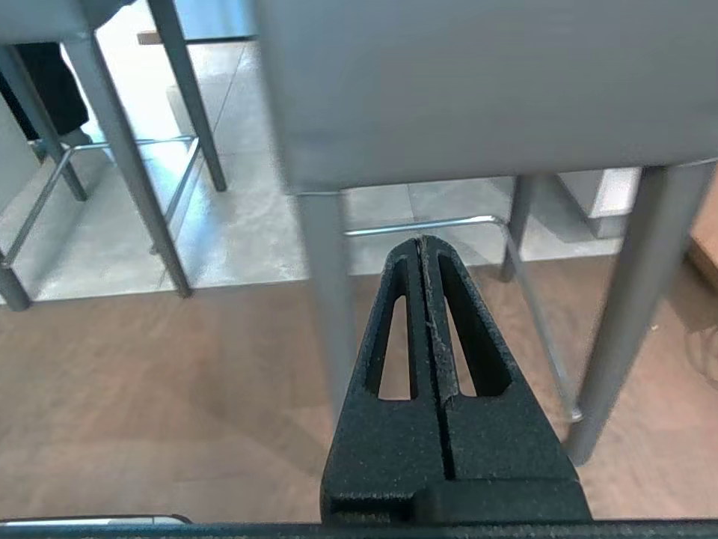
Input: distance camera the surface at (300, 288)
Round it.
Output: Approximately 106 centimetres.
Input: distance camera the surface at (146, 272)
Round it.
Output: Approximately 112 centimetres.
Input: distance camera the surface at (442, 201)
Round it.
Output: Approximately 126 centimetres.
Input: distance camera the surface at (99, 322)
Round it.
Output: Approximately 101 centimetres.
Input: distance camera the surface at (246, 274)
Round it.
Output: Approximately 109 centimetres.
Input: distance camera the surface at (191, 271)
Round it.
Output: Approximately 111 centimetres.
